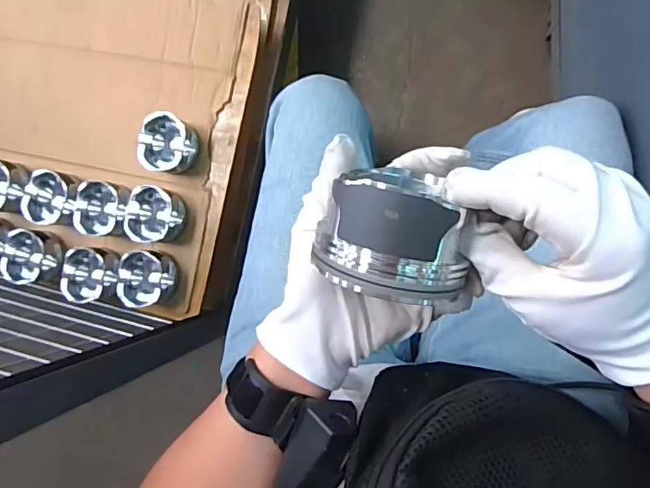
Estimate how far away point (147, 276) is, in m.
0.79
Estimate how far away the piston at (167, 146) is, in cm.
79.9
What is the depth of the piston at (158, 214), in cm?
81.4
